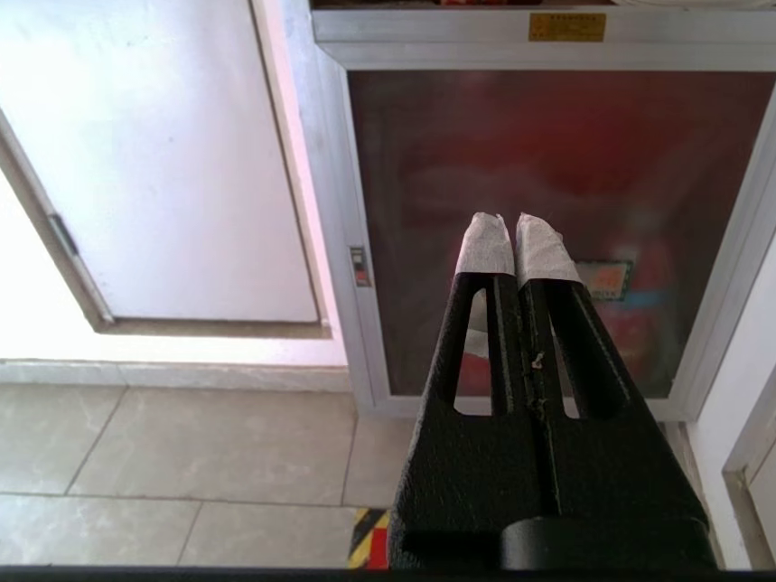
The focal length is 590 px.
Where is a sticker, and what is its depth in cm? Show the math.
Position in the image: (556, 27)
Endpoints: (529, 26), (604, 27)
Apparent size = √((604 - 529)² + (27 - 26)²) = 75 px
True size ≈ 8.9 cm
Distance = focal length · true size / apparent size = 590 · 8.9 / 75 = 70.0 cm
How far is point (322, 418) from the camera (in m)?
1.385
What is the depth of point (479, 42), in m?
0.713
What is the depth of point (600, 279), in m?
0.955
